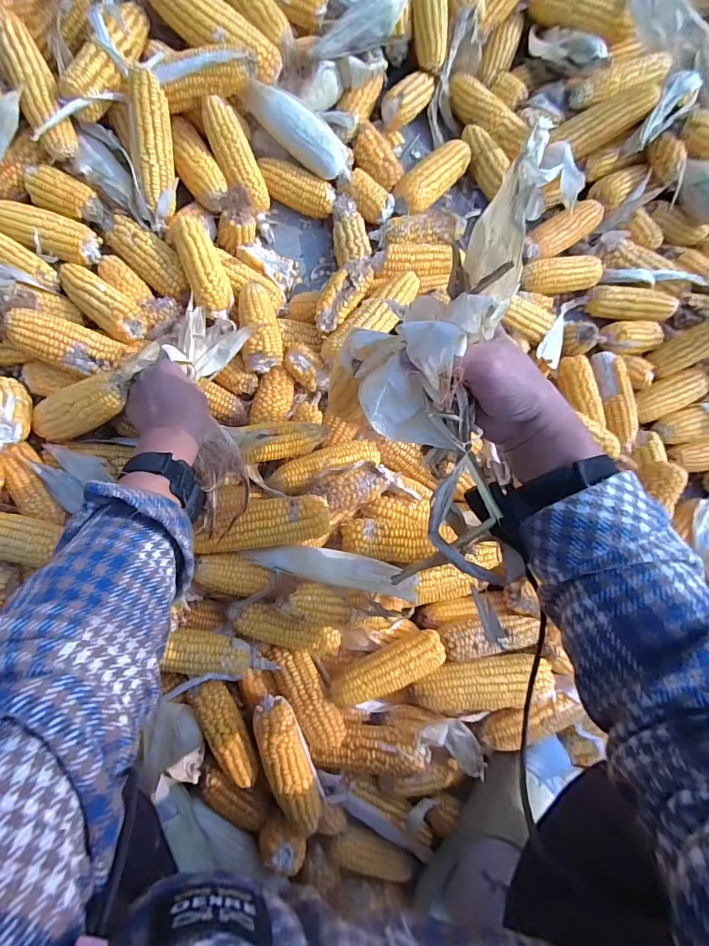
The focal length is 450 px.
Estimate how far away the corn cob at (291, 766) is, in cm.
49.1
